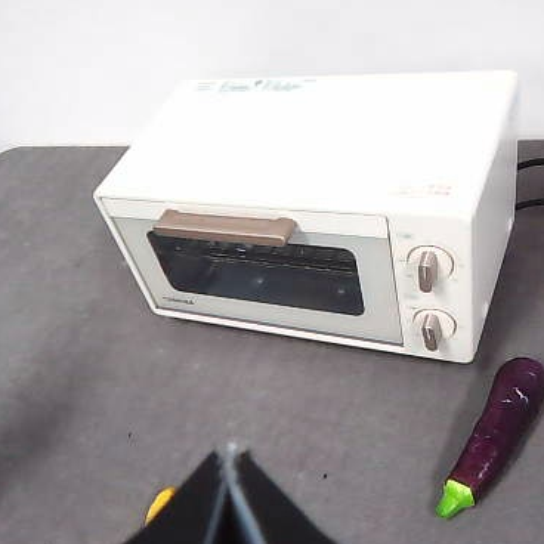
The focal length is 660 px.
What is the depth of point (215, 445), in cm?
66.6
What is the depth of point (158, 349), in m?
0.773
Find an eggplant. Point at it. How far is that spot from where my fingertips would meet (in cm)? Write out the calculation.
Where the fingertips would meet: at (232, 466), depth ≈ 13.4 cm
Eggplant: at (519, 391), depth ≈ 57.4 cm
Forward = object depth - fingertip depth = 57.4 - 13.4 = 44.0 cm
Right of the fingertips ≈ 24.6 cm
Down from the fingertips ≈ 2.0 cm
Distance = √(forward² + right² + down²) = √(44.0² + 24.6² + 2.0²) = 50.4 cm
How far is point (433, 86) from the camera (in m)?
0.623
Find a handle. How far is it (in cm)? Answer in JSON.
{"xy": [210, 228], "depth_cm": 59.4}
